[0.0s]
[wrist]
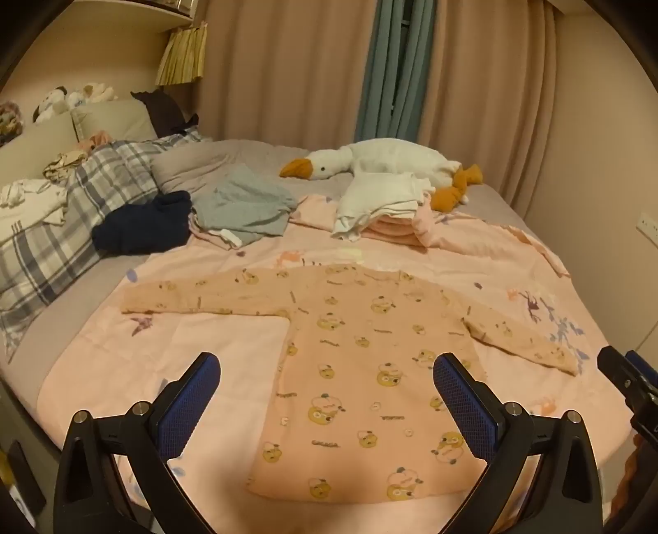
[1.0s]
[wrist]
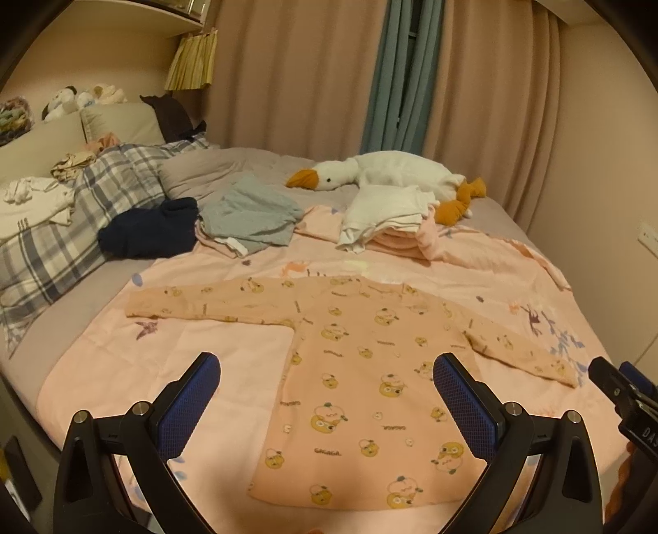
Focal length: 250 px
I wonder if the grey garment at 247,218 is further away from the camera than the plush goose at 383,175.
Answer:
Nope.
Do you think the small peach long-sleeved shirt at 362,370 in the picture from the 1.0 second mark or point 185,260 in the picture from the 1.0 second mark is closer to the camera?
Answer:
small peach long-sleeved shirt at 362,370 in the picture from the 1.0 second mark
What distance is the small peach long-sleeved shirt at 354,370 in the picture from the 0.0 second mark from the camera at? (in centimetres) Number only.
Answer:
36
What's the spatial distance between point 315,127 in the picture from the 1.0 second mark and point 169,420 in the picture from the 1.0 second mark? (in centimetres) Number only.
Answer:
155
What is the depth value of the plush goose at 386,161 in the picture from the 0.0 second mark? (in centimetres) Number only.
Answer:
89
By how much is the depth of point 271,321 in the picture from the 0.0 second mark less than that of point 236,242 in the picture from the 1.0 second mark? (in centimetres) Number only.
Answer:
19
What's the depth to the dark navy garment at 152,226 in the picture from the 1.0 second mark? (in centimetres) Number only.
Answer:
54
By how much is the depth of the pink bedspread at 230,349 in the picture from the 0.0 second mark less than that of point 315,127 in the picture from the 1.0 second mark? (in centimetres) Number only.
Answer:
92
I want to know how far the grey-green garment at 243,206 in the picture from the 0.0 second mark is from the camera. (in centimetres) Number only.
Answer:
66
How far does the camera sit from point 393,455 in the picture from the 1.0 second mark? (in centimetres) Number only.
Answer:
26
